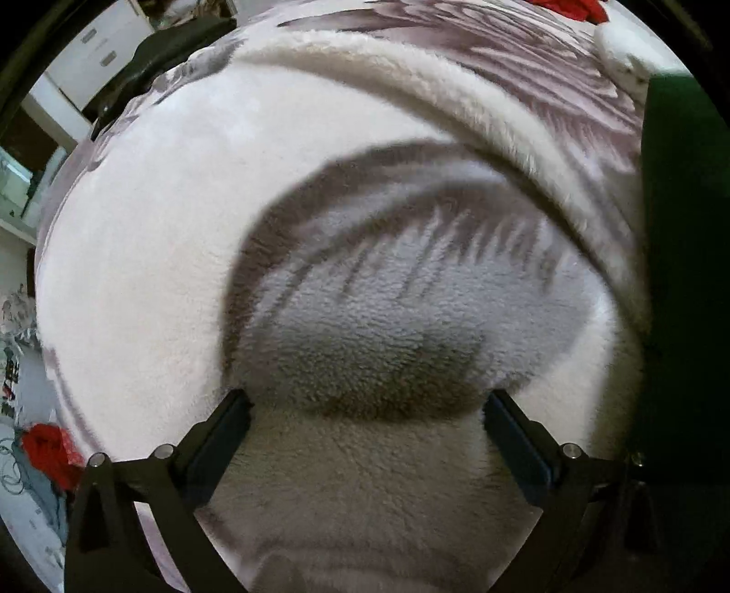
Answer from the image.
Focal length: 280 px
What's the distance to the spot at 530,282 from the camera position?
A) 17 cm
B) 9 cm
Answer:
B
Identify whichever of the spot at 282,517 and the blanket near 151,274 lies farther from the camera.
A) the spot at 282,517
B) the blanket near 151,274
Answer:
B
Say the depth of the spot at 591,383.
A) 8 cm
B) 15 cm
Answer:
A
How far away from the viewer does the spot at 476,217 sit?
A) 100 cm
B) 21 cm
C) 46 cm
D) 10 cm
Answer:
D
